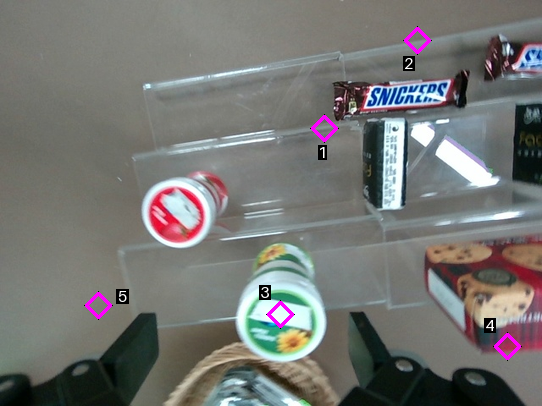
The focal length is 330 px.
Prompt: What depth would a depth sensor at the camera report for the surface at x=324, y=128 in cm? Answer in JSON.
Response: {"result_cm": 40.1}

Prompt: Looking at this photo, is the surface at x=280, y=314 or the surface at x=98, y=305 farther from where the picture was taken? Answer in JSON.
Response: {"result": "surface at x=98, y=305"}

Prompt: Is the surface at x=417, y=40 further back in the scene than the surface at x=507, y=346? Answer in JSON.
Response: {"result": true}

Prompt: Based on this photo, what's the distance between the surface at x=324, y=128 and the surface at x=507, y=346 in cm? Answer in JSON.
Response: {"result_cm": 28.4}

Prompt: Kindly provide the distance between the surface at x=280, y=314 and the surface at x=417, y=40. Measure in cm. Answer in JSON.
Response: {"result_cm": 35.4}

